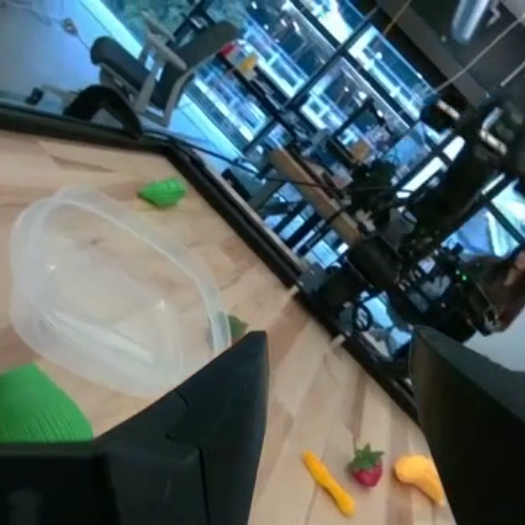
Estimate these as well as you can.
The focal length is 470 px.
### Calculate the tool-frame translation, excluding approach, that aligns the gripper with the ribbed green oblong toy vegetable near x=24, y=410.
left: 13.5 centimetres, then down: 8.0 centimetres

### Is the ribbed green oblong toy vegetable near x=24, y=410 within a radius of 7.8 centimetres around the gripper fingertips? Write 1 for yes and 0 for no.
0

